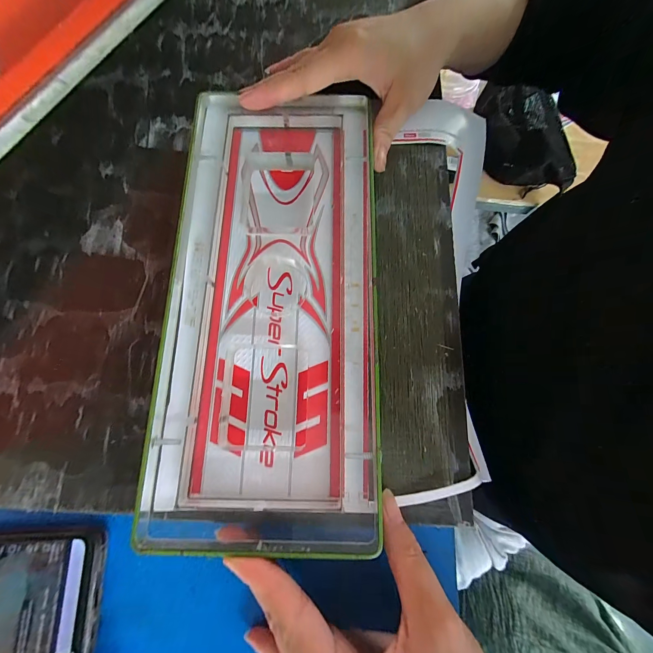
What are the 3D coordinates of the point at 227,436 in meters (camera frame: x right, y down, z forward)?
(-0.063, 0.070, 0.183)

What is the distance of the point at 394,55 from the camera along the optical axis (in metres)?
0.210

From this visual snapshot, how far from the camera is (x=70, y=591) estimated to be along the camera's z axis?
7.00 inches

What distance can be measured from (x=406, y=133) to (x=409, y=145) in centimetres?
1.1

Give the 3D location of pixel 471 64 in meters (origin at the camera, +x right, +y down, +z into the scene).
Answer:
(0.130, -0.235, 0.258)

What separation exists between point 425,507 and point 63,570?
0.751 feet

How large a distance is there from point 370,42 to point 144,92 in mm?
202

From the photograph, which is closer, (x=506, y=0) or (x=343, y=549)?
(x=343, y=549)

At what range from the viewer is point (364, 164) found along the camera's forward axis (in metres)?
0.215

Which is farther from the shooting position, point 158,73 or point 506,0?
point 158,73

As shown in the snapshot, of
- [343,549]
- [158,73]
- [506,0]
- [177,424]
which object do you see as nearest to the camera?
[343,549]

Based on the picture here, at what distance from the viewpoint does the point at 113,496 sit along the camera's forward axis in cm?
18.0

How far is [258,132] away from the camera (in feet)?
0.751

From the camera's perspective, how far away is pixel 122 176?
0.777 ft

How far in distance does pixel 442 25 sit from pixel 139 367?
345 millimetres

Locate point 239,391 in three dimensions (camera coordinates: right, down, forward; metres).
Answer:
(-0.059, 0.044, 0.193)

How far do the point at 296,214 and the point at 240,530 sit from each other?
0.714 ft

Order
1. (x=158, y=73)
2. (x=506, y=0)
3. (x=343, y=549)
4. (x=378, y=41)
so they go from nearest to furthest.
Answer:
(x=343, y=549)
(x=378, y=41)
(x=506, y=0)
(x=158, y=73)

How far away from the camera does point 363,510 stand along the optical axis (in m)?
0.169

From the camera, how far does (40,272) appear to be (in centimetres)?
21.7

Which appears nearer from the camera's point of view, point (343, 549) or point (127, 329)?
point (343, 549)

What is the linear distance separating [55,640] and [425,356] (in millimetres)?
285

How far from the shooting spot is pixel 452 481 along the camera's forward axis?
180mm
